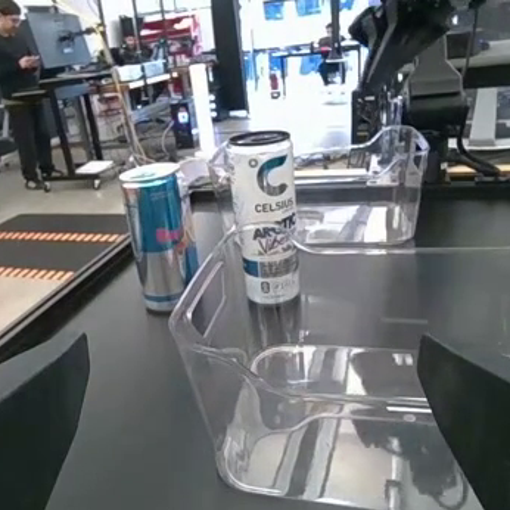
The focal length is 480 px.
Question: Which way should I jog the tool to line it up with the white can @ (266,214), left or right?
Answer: The white can @ (266,214)? right.

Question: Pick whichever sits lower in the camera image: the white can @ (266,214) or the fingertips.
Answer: The fingertips are lower in the camera image.

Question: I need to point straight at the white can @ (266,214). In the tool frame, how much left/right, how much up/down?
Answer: Shift 2.5 cm to the right and 2.9 cm down.

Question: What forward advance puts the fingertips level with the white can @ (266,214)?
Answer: Close to 26.2 cm.

